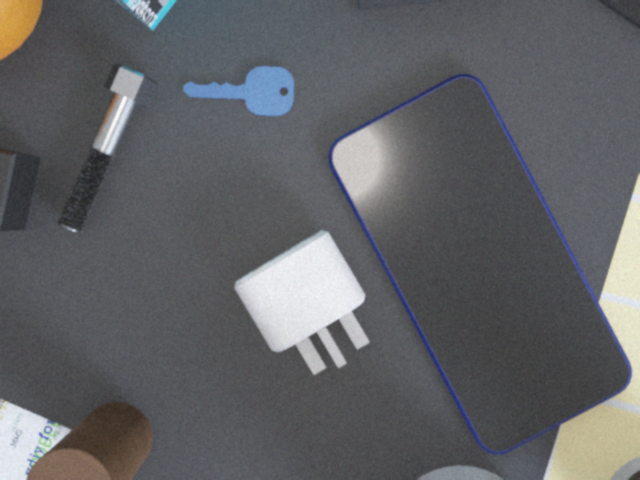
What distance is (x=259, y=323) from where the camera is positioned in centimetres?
41.7

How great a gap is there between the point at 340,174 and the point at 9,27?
14.8 cm

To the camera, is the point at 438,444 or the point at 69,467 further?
the point at 438,444

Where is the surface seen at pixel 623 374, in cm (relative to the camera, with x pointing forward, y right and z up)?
(43.6, 13.3, -5.9)

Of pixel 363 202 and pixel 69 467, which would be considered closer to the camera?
pixel 69 467

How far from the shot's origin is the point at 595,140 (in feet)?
1.45

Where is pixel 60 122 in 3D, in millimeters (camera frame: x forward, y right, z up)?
(442, -115, 52)

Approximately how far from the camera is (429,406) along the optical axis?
0.45m

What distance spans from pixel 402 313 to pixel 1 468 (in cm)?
19.2

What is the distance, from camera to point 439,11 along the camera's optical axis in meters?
0.44

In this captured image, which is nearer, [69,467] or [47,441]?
[69,467]

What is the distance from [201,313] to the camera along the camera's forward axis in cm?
44.4

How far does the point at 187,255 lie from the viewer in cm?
44.3

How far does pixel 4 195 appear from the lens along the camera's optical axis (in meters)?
0.41

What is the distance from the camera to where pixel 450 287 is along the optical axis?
43.5cm

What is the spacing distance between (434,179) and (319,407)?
11.3cm

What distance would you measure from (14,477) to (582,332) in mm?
260
